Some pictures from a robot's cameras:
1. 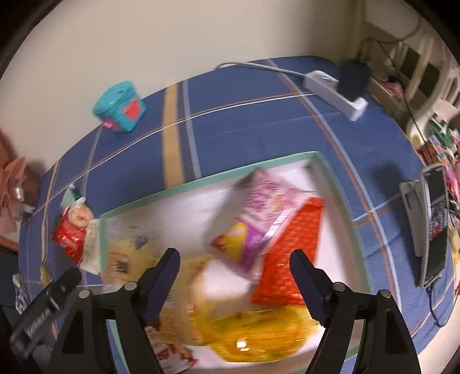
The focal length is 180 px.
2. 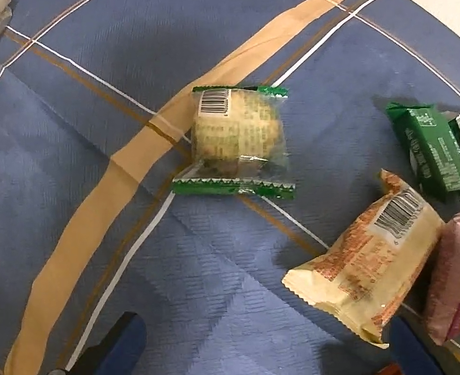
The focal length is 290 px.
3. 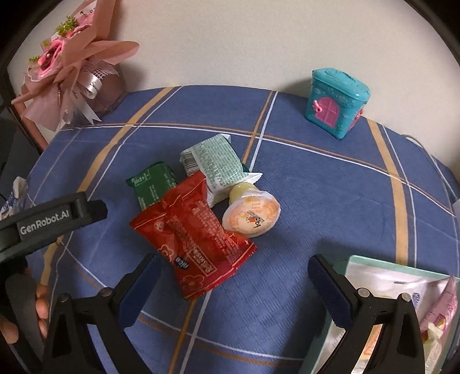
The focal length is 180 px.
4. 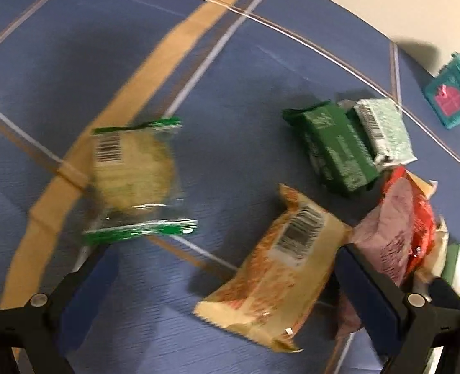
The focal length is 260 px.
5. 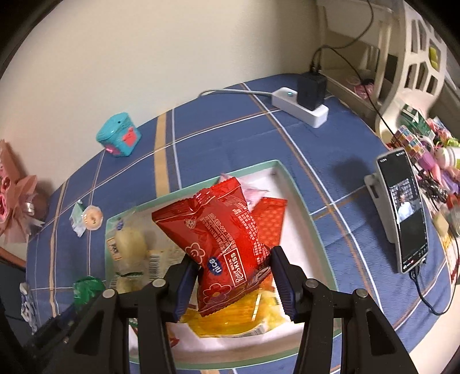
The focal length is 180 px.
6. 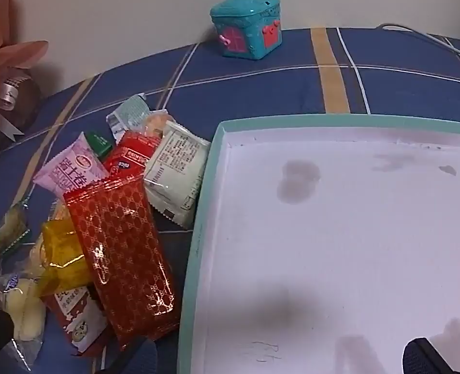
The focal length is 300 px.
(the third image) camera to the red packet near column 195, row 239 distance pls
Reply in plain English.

Estimated at 112mm.

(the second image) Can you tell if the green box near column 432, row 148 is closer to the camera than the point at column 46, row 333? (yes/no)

no

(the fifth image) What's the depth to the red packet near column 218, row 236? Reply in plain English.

Its depth is about 99mm.

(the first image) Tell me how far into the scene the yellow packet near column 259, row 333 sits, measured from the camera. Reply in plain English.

It's roughly 112mm from the lens.

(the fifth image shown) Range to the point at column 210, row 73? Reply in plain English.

I'd estimate 360mm.

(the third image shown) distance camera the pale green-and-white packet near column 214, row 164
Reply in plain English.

Depth: 160mm.

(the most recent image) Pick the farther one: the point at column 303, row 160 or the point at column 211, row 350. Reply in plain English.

The point at column 303, row 160 is further away.

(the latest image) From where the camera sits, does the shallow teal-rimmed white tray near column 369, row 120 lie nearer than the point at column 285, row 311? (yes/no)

no

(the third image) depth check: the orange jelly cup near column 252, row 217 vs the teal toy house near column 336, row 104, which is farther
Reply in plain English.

The teal toy house is deeper.

